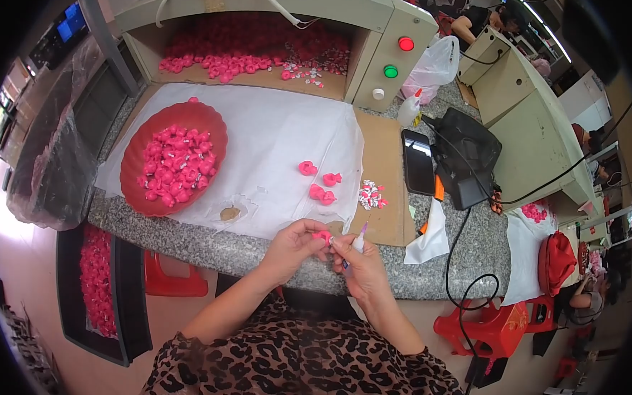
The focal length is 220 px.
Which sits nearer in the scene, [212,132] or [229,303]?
[229,303]

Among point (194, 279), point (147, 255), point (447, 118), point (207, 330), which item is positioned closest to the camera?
point (207, 330)

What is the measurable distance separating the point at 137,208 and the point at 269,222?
0.27m

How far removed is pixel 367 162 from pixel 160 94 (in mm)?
565

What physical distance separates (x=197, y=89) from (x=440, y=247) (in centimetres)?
68.7

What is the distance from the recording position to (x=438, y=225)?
0.42m

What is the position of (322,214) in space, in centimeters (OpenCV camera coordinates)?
(1.1, 3.0, 38.5)

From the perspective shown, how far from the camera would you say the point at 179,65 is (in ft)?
1.43

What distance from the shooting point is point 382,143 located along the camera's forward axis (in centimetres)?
46.9

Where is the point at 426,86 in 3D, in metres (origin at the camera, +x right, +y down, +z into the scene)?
(0.314, -0.326, 0.517)

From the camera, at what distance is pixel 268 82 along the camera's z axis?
474mm

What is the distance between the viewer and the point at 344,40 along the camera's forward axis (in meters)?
0.52

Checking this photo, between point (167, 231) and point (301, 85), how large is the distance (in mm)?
435

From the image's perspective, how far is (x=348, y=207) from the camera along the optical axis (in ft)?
1.30

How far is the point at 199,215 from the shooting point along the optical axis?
14.14 inches

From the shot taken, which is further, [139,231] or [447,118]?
[447,118]

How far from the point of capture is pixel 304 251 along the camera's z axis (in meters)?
0.32

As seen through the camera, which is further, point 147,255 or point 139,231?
point 147,255

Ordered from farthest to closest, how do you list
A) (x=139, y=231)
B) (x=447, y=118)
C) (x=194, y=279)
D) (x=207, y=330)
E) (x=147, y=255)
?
(x=194, y=279), (x=147, y=255), (x=447, y=118), (x=139, y=231), (x=207, y=330)

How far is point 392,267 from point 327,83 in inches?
17.46

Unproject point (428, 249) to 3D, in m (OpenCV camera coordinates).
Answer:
(0.236, 0.106, 0.410)

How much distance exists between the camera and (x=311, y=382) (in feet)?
0.57

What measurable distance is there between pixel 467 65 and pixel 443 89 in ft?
0.65
